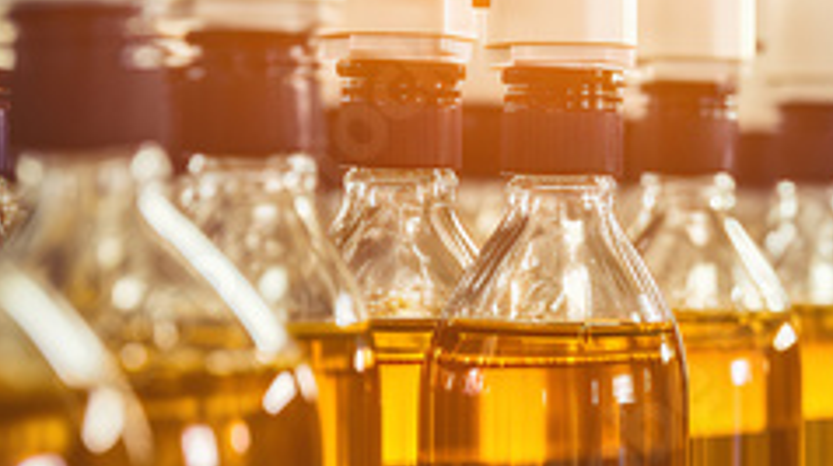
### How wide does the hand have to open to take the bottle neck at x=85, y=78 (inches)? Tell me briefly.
To grasp the bottle neck at x=85, y=78, the gripper must open about 1.4 inches.

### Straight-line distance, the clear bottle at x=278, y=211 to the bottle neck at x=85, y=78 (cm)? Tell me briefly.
Straight-line distance, the clear bottle at x=278, y=211 to the bottle neck at x=85, y=78: 8.2 centimeters.

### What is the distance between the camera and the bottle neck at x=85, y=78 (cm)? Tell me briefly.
The bottle neck at x=85, y=78 lies at roughly 55.6 centimeters from the camera.

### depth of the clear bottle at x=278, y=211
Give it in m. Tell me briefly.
Looking through the camera, the clear bottle at x=278, y=211 is about 0.631 meters away.

